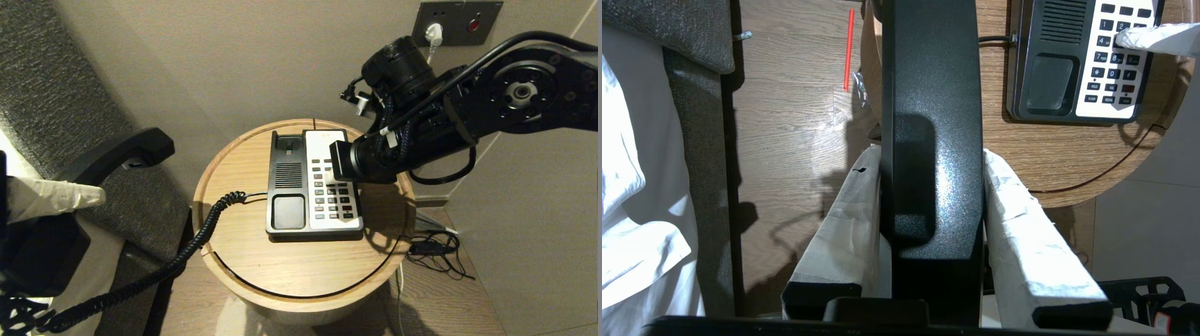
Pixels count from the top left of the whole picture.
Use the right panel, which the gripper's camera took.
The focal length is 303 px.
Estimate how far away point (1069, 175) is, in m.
0.365
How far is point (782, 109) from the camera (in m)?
0.827
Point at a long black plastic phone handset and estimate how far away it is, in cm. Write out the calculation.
Location: (929, 117)
Edge pixels: (880, 164), (982, 162)
Span in the image = √((982 − 880)² + (164 − 162)²) = 102 px
Physical span ≈ 3.3 cm
Distance from the camera = focal length × physical span ÷ span in the image = 303 × 3.3 ÷ 102 = 9.8 cm
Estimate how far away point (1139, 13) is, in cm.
29.7
